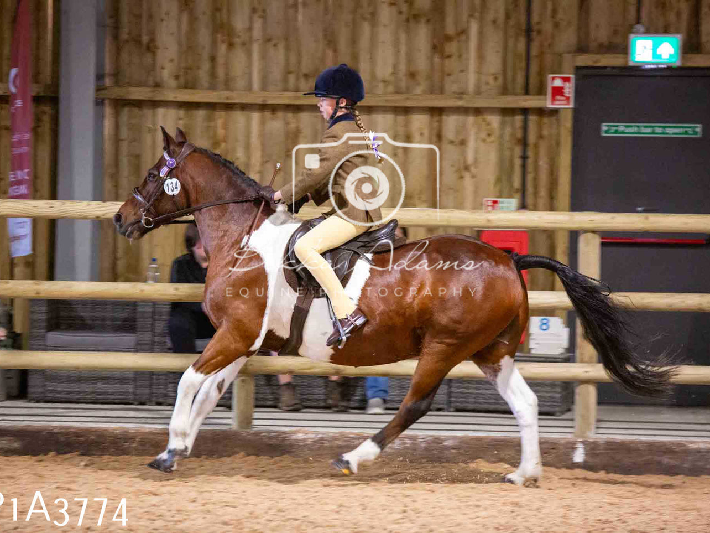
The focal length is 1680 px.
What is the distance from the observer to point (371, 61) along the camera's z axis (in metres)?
15.9

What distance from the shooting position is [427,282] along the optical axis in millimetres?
9343

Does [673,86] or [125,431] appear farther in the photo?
[673,86]

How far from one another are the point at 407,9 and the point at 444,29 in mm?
392

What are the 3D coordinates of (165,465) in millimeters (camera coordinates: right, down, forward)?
(-1057, 1111, 9376)

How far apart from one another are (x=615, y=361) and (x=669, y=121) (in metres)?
6.50

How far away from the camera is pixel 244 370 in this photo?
1052 cm

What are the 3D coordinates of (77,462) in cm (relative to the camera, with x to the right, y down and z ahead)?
(-171, 120, 1031)

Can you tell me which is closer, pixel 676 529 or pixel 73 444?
pixel 676 529

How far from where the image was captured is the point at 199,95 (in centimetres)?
1572

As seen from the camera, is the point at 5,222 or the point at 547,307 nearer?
the point at 547,307

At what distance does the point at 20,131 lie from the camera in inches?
571

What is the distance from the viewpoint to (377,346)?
9.50 metres

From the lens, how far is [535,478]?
9.69 metres

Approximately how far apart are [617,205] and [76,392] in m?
5.44

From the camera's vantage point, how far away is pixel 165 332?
553 inches

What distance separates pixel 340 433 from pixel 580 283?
199 cm

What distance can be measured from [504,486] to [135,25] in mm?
7754

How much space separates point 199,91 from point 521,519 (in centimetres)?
826

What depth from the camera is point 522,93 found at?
52.1 feet

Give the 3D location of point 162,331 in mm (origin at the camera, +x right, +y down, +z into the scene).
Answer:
(-1611, 546, 14041)

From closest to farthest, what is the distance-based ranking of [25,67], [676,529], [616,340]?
1. [676,529]
2. [616,340]
3. [25,67]

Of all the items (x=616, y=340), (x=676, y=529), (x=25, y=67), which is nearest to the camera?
(x=676, y=529)
